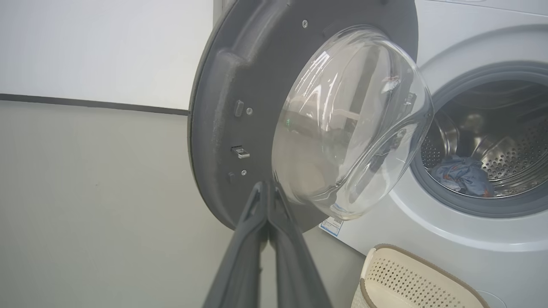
The camera depth at the surface at (211, 181) is 9.4 inches.
Relative to the camera, the surface at (156, 183) sits at a depth of 31.8 inches.
From the surface at (156, 183) to the surface at (211, 181) it is 27.3 inches.
A straight line from the surface at (181, 152) to the surface at (391, 272) would be 38.1 inches long.
